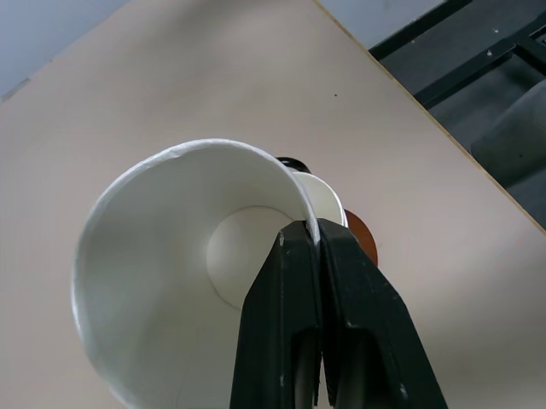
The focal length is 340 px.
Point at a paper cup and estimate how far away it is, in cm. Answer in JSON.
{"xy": [159, 285], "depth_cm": 12.3}
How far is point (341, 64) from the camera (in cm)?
35.9
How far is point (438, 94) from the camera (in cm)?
90.0
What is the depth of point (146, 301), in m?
0.110
